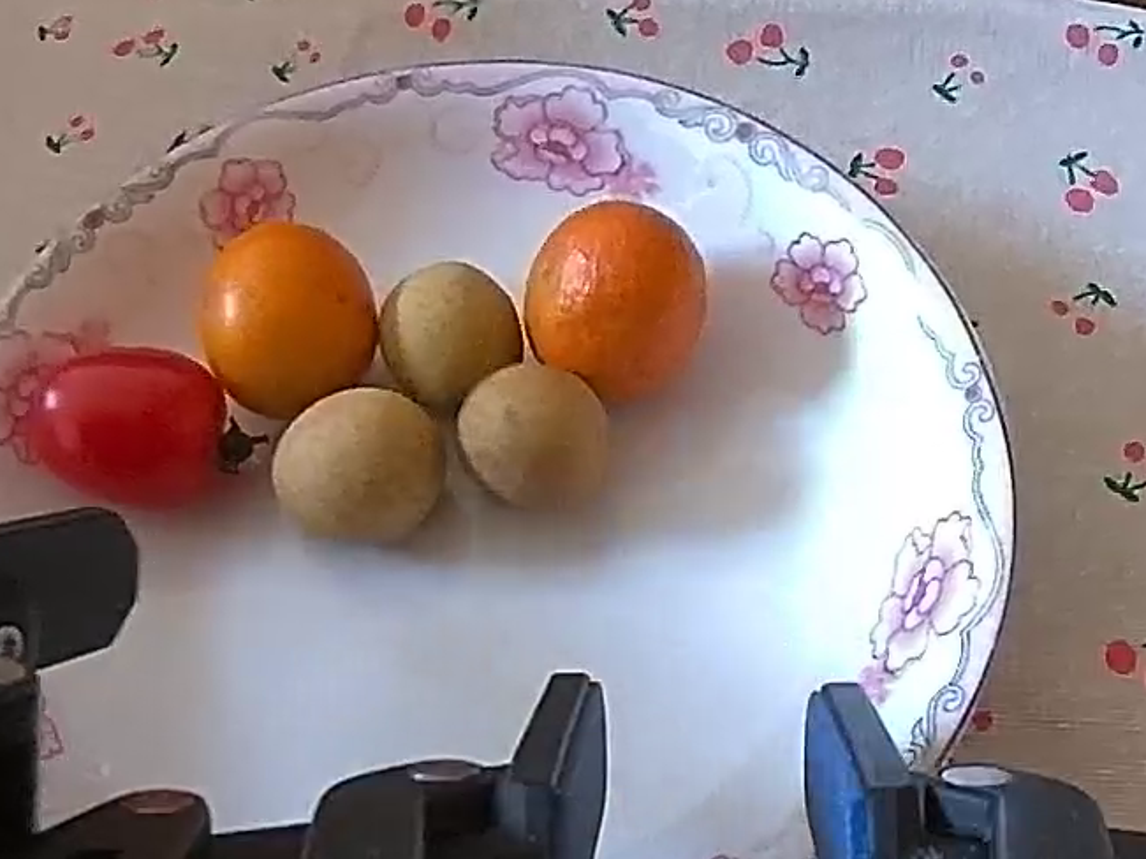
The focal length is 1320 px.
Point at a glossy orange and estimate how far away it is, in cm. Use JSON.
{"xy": [282, 300], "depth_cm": 22.2}
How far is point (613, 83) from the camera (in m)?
0.251
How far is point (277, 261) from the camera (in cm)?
22.4
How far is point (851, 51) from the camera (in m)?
0.299
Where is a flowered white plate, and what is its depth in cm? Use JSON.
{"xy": [800, 521], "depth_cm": 22.3}
